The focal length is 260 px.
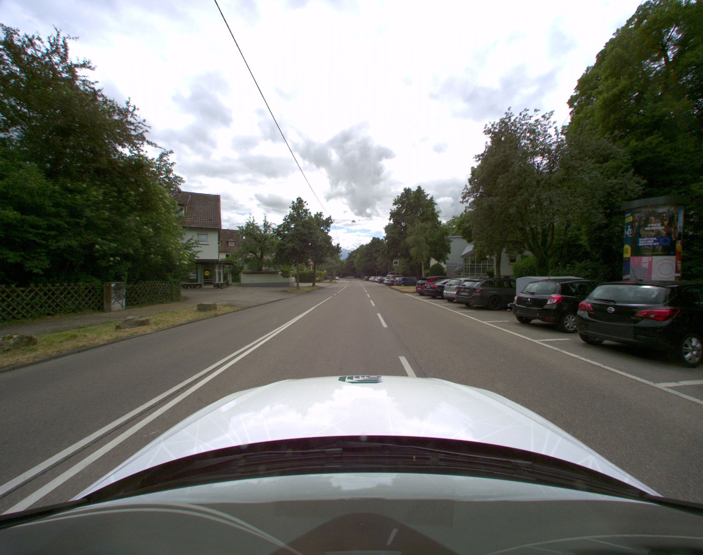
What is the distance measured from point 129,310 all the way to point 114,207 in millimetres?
4180

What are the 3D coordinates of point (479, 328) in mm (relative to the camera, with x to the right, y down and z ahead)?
(3595, 1508, 7708)

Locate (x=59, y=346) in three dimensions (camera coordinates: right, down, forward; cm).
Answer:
(-644, 151, 571)

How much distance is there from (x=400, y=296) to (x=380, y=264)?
193ft

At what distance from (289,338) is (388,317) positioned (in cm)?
437

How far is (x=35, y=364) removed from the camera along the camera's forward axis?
16.1 feet

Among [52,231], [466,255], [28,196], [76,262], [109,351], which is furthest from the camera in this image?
[466,255]

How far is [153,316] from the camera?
952cm

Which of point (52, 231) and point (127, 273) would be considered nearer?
point (52, 231)

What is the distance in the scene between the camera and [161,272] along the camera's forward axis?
14.5 metres

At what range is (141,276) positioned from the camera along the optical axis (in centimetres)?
1376

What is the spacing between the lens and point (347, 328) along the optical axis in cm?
784

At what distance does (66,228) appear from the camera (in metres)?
8.80

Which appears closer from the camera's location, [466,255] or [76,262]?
[76,262]

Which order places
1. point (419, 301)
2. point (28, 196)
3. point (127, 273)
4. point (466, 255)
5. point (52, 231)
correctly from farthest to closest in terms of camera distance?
point (466, 255) > point (419, 301) > point (127, 273) > point (52, 231) > point (28, 196)

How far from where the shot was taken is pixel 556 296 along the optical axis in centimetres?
729

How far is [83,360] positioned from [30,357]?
0.85 m

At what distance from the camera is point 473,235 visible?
16.2 metres

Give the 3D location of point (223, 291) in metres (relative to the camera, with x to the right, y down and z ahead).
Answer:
(-12.86, 1.48, 25.37)

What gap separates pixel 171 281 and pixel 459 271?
4502 cm

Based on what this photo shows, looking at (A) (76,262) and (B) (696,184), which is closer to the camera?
(A) (76,262)

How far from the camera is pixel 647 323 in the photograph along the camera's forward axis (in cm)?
470

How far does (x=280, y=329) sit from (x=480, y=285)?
8.84 meters
